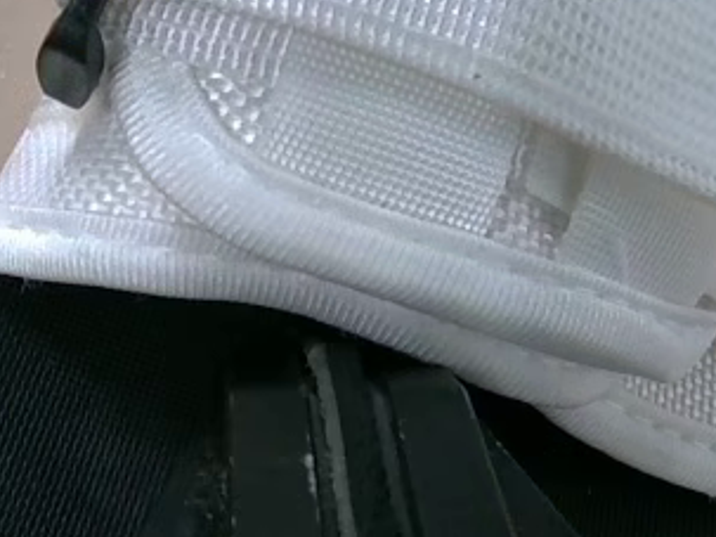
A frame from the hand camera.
Question: Please compare the point at x=710, y=445 and the point at x=636, y=83 and say which is nearer to the camera.
Answer: The point at x=636, y=83.

Question: Compute the depth of the point at x=284, y=195 in camera coordinates. Give it in cm.
Answer: Roughly 7.9 cm.

Question: What depth does the camera see the point at x=620, y=67 at? Give it in cm.
Answer: Roughly 8.4 cm.

Question: Checking: how far is the point at x=490, y=379 from the point at x=710, y=445? Give it in cm.
Answer: Roughly 3.4 cm.

Question: At what distance from the camera does the point at x=684, y=20 appear? Give it in cm.
Answer: Roughly 8.7 cm.

